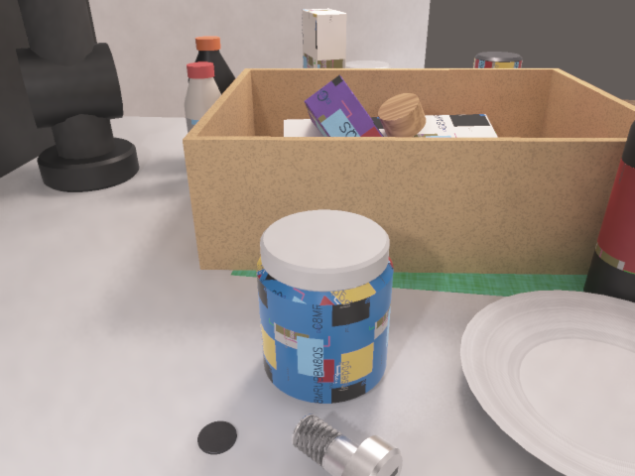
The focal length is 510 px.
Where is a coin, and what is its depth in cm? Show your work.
Position in the image: (217, 437)
Opposite edges: (203, 451), (231, 424)
Size in pixels = √((231 − 203)² + (451 − 424)²) = 39 px
Physical size ≈ 2.1 cm
Depth = focal length × physical size / size in pixels = 510 × 2.1 / 39 = 27.5 cm
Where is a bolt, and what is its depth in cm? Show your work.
Position in the image: (344, 450)
Opposite edges: (293, 434), (400, 470)
Size in pixels = √((400 − 293)² + (470 − 434)²) = 113 px
Physical size ≈ 5.8 cm
Depth = focal length × physical size / size in pixels = 510 × 5.8 / 113 = 26.2 cm
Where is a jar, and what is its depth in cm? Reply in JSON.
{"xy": [324, 304], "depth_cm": 27.5}
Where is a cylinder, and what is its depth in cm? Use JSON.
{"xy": [402, 115], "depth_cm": 50.9}
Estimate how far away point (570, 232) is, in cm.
42.5
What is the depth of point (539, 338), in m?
0.362
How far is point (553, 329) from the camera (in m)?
0.368
